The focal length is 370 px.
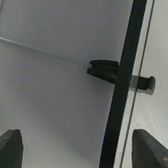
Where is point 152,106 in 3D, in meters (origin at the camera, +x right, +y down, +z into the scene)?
(0.072, 0.023, 0.388)

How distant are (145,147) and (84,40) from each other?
0.248 meters

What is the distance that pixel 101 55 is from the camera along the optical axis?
367 millimetres

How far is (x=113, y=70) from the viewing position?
13.82 inches

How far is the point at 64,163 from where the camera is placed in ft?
1.084

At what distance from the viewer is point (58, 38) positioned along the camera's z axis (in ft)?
1.140

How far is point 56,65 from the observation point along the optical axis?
342 mm

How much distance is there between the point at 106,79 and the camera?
0.361 meters

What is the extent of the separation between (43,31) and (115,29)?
0.081 meters

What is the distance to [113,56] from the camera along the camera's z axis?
373mm

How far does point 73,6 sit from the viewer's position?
0.361 m

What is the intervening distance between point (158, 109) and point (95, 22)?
0.114 m

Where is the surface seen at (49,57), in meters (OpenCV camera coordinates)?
(-0.032, -0.024, 0.339)

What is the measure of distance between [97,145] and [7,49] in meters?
0.123

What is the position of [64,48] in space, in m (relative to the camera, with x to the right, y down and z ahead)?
(-0.019, -0.034, 0.348)

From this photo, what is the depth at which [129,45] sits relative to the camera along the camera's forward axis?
155mm
